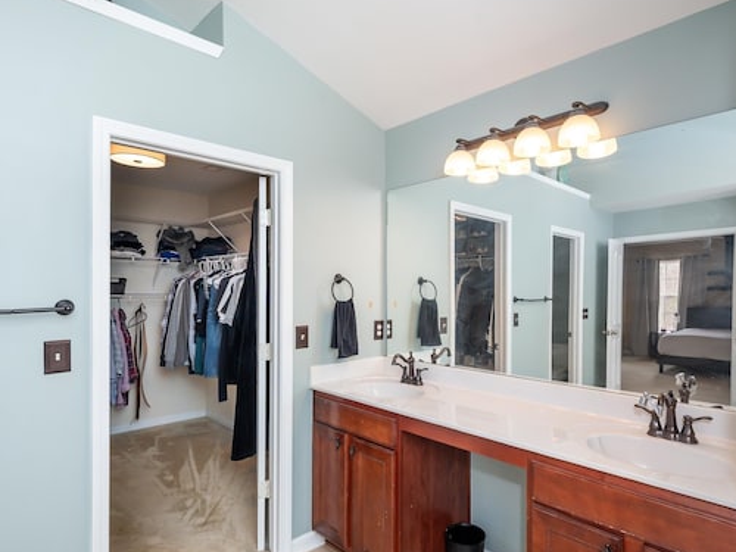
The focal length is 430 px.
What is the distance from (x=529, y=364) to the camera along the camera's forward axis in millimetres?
2077

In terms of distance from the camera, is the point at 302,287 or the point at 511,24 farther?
the point at 302,287

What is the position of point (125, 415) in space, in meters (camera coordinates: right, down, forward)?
(-2.27, 1.33, 4.21)

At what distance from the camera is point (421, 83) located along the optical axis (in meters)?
2.25

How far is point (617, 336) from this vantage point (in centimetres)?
179

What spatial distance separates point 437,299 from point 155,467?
262cm

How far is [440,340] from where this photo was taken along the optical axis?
251 centimetres

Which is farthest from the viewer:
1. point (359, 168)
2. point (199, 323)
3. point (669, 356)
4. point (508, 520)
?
point (199, 323)

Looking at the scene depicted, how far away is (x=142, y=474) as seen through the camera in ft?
10.9

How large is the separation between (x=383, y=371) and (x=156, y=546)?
1.55 m

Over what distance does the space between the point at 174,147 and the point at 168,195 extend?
9.18ft

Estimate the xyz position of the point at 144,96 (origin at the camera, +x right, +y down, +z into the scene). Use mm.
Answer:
(-928, -754, 1877)

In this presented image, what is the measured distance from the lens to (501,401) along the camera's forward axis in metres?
2.05

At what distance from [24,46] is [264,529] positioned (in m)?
2.42

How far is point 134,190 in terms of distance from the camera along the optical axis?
4271 mm

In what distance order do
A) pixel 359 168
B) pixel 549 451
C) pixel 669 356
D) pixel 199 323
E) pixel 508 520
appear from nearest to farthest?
pixel 549 451
pixel 669 356
pixel 508 520
pixel 359 168
pixel 199 323

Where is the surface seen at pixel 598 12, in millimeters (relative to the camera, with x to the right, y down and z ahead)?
(899, -1022, 1602)

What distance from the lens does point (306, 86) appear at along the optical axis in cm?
238

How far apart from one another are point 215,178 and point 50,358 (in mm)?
2646

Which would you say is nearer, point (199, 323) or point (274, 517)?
point (274, 517)

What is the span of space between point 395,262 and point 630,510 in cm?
180

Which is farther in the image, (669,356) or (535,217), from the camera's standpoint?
(535,217)

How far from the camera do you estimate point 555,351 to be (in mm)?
1999
